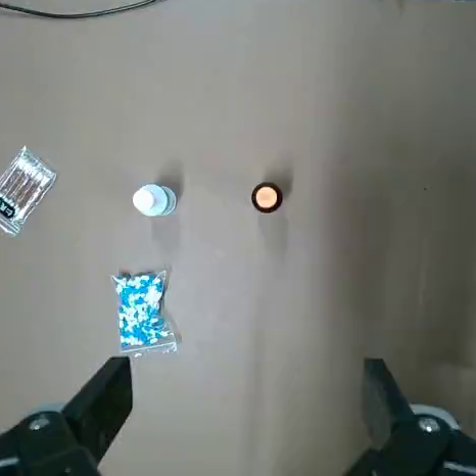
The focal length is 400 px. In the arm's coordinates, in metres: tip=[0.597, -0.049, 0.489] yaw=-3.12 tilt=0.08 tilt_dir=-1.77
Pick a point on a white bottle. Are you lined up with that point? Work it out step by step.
White bottle: at (153, 200)
Going straight down, the gripper lands at: (265, 252)
Gap right in the picture ≈ -0.154 m
Gap up in the picture ≈ 0.081 m
Picture right, in the arm's axes = (cos(yaw), sin(yaw)) = (cos(-3.12), sin(-3.12)) = (-1.000, -0.022)
Picture up, in the arm's axes = (-sin(yaw), cos(yaw)) = (0.022, -1.000)
Move = gap right × picture right + gap up × picture up = -0.154 × (-1.000, -0.022) + 0.081 × (0.022, -1.000) = (0.156, -0.078) m
Target = tip + move = (0.597, -0.049) + (0.156, -0.078) = (0.753, -0.127) m
Length of the move = √(0.156² + (-0.078)²) = 0.174 m
Lined up (within 0.02 m)? 0.174 ≥ 0.02, so no
